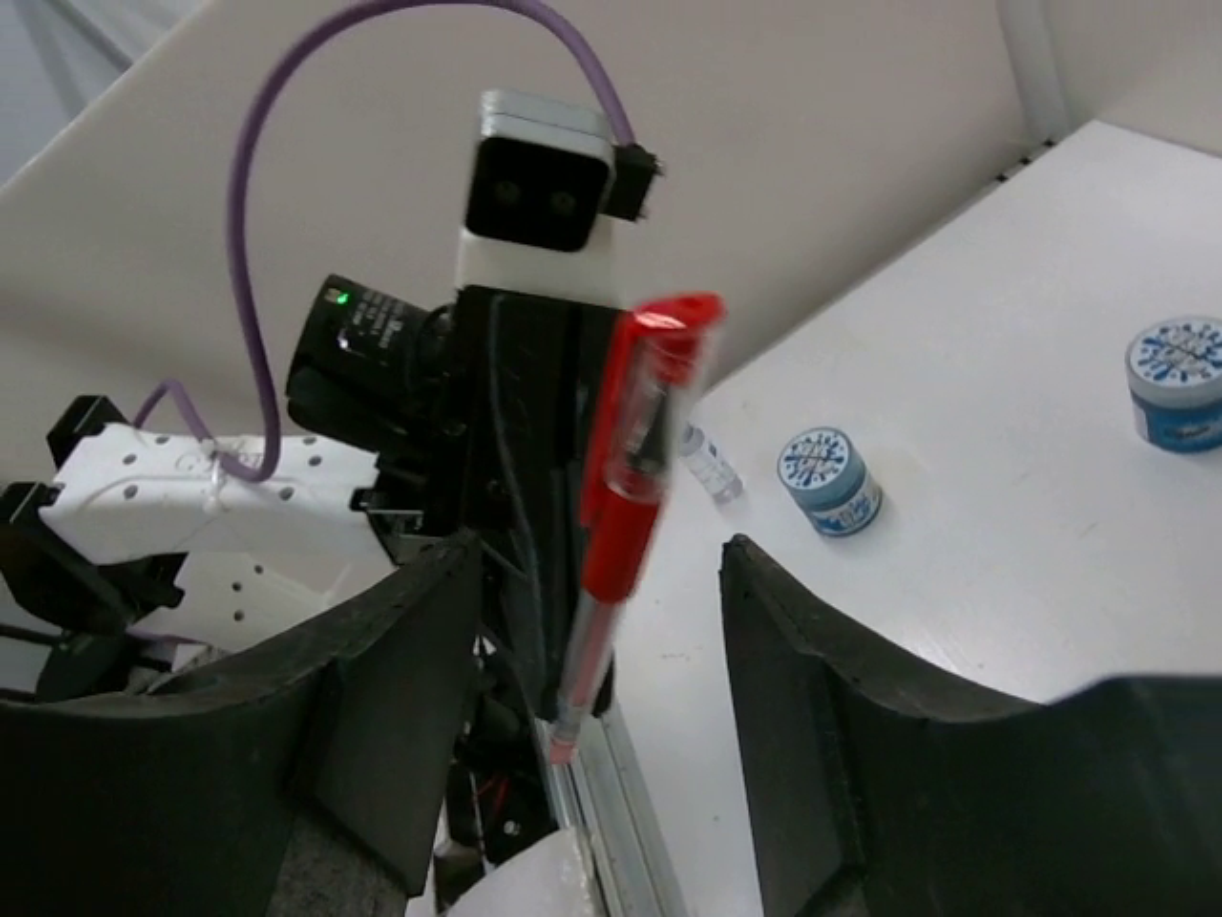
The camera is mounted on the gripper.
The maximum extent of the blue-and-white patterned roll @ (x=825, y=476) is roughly 9 centimeters.
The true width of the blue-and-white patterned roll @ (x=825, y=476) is 6 centimeters.
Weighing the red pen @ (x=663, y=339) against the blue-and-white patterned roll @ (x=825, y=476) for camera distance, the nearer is the red pen.
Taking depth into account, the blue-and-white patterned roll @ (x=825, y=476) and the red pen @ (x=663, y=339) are 48 centimeters apart.
